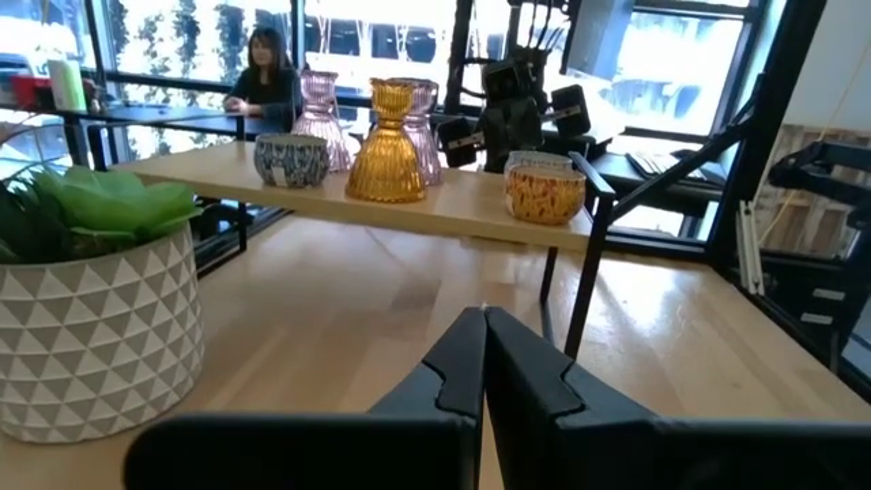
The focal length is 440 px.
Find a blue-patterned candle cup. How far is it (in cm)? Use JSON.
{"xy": [291, 155], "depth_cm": 35.1}
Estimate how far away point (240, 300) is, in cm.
46.3
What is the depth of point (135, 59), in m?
2.845
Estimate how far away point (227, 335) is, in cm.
40.3
